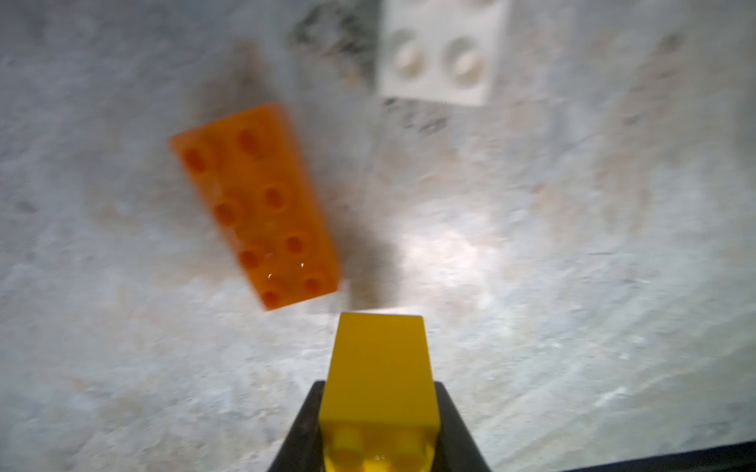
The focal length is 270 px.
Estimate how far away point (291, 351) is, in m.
0.14
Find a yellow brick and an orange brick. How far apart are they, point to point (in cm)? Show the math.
Yellow brick: at (379, 407), depth ≈ 8.3 cm
Orange brick: at (240, 159), depth ≈ 8.1 cm
Offset across the image ≈ 8.3 cm
Depth offset = 8.3 − 8.1 = 0.2 cm
Total distance = √(offset across the image² + depth offset²) = √(8.3² + 0.2²) = 8.3 cm
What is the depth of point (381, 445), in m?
0.08
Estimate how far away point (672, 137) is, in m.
0.11
